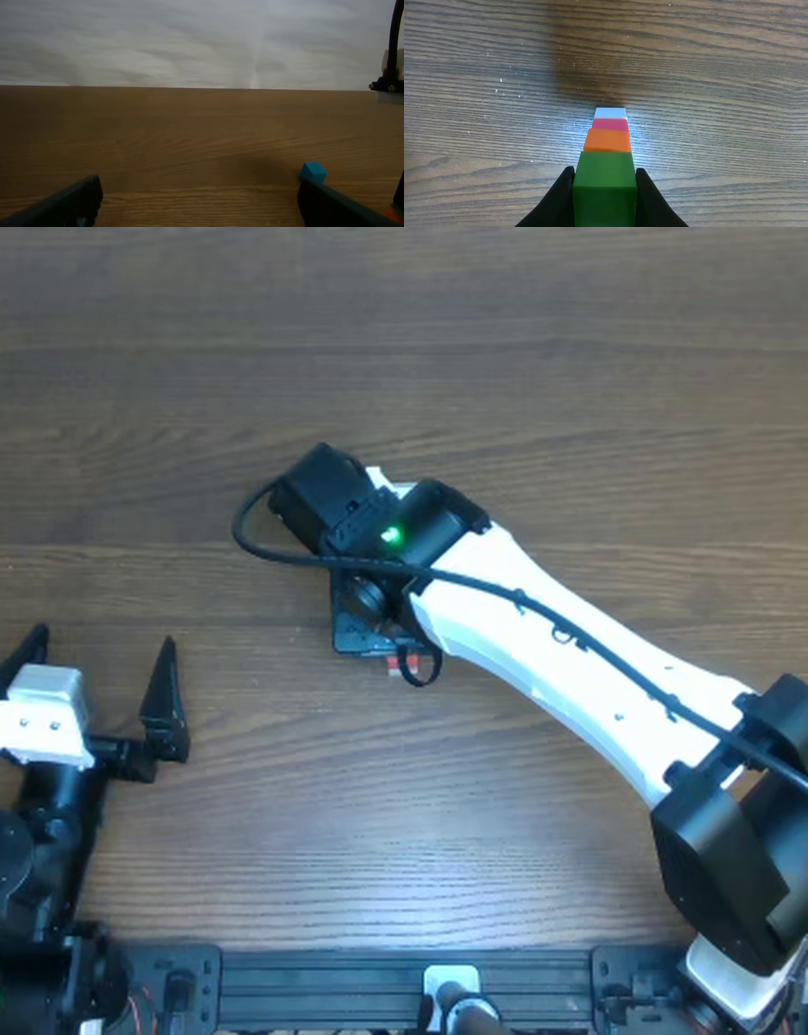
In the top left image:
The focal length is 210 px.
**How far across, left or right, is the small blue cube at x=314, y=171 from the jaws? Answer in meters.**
Right 0.172 m

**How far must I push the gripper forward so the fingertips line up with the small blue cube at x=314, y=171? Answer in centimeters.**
18.6 cm

